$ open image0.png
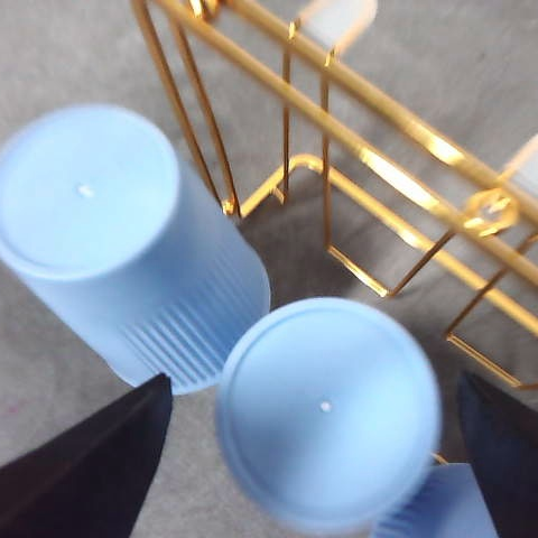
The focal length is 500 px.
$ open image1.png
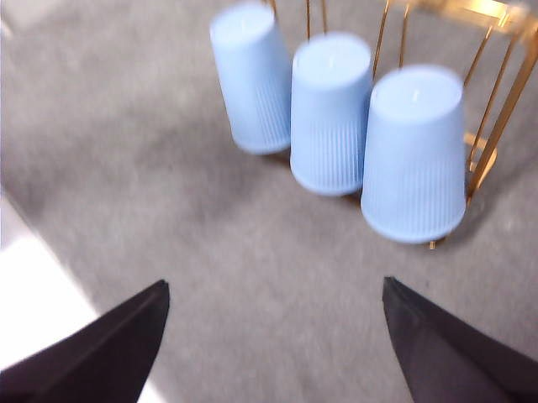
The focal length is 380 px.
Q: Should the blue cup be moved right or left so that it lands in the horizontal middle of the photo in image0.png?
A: right
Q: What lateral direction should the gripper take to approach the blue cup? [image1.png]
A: right
